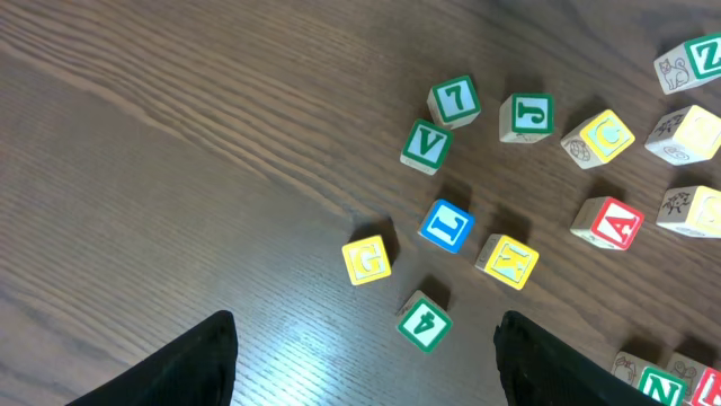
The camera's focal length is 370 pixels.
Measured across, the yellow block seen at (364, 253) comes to 3 centimetres.
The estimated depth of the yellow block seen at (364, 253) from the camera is 27 centimetres.
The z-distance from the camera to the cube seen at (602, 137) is 26 centimetres.
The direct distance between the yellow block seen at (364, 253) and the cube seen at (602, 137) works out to 19 centimetres.
